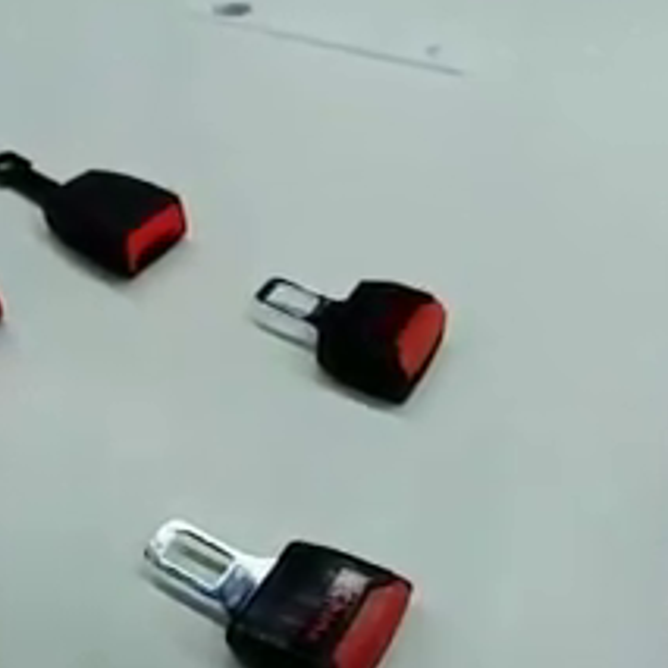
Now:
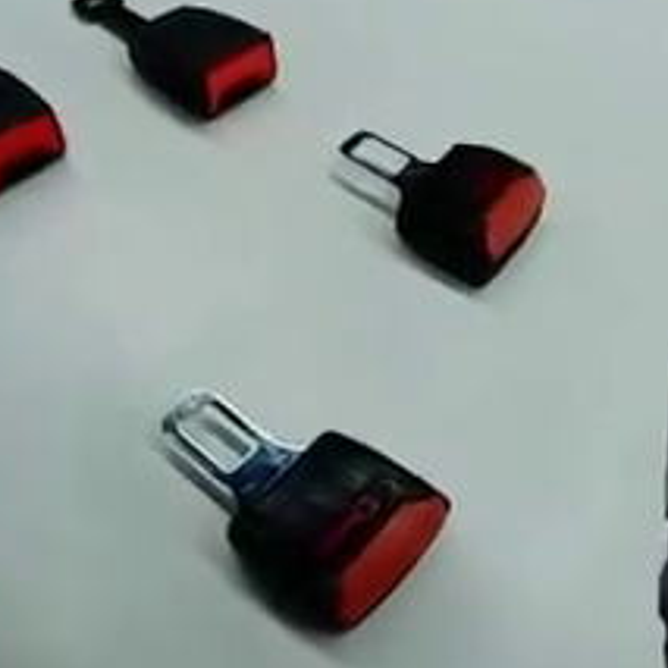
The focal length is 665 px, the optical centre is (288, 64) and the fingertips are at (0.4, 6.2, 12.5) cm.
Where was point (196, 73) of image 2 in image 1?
[114, 235]
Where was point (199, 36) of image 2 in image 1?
[111, 198]
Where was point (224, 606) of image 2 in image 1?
out of view
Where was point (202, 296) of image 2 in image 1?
[154, 440]
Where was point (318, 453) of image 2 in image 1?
[288, 560]
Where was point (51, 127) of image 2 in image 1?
out of view
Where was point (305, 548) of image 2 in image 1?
[296, 640]
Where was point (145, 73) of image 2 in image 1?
[64, 236]
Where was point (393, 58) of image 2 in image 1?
[288, 205]
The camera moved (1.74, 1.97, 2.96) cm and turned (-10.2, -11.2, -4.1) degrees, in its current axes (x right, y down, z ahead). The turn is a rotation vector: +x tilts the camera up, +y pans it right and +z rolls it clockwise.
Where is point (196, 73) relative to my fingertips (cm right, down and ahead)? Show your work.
In image 1: (114, 235)
Lens distortion: too large to triangulate
Estimated depth ≈ 31.8 cm
Right of the camera = (x − centre x) × depth ÷ focal length = (196 − 288) × 31.8 ÷ 665 = -4.4 cm
Down from the camera = (y − centre y) × depth ÷ focal length = (73 − 64) × 31.8 ÷ 665 = 0.4 cm
Offset = (right, down, depth) − fingertips = (-4.4, 0.4, 31.8) − (0.4, 6.2, 12.5) = (-4.8, -5.8, 19.3) cm
Would closing now pinch that exact spot? no
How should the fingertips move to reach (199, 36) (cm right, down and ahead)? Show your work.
In image 1: (111, 198)
Lens distortion: too large to triangulate
Estimated depth ≈ 34.3 cm
Right of the camera = (x − centre x) × depth ÷ focal length = (199 − 288) × 34.3 ÷ 665 = -4.6 cm
Down from the camera = (y − centre y) × depth ÷ focal length = (36 − 64) × 34.3 ÷ 665 = -1.4 cm
Offset = (right, down, depth) − fingertips = (-4.6, -1.4, 34.3) − (0.4, 6.2, 12.5) = (-5.0, -7.6, 21.8) cm
Would closing now pinch that exact spot? no
